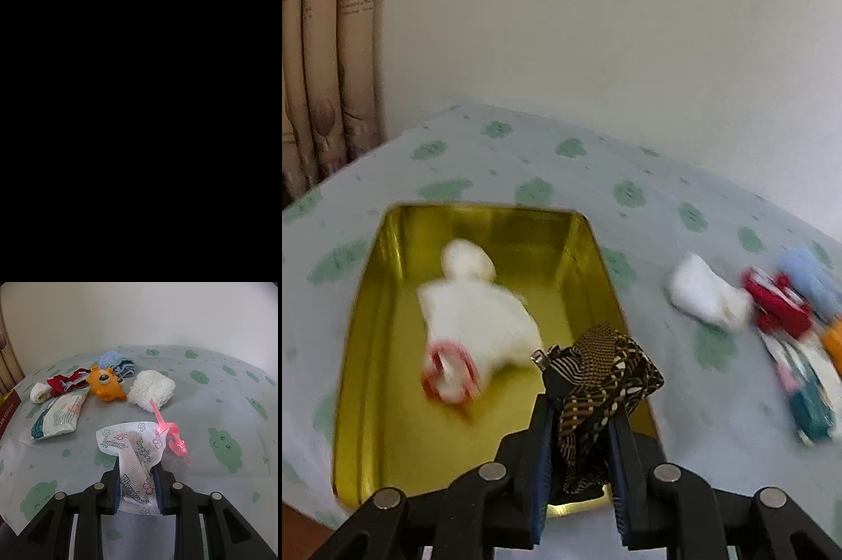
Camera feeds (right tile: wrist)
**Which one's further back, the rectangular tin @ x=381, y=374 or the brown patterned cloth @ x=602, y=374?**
rectangular tin

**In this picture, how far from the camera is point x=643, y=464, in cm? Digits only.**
7.4

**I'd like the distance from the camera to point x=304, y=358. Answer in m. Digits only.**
0.210

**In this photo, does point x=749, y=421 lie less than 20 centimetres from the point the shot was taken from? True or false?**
False

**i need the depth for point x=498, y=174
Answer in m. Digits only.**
0.434

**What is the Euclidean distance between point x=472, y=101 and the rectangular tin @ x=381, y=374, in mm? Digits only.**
582

